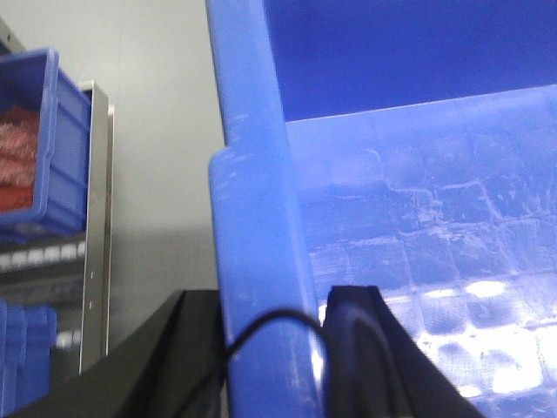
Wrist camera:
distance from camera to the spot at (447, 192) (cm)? 28.7
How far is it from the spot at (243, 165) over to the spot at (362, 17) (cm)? 17.3
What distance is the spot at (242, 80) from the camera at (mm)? 101
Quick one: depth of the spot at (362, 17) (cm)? 23.2
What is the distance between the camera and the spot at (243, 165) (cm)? 9.4
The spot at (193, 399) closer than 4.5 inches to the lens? yep
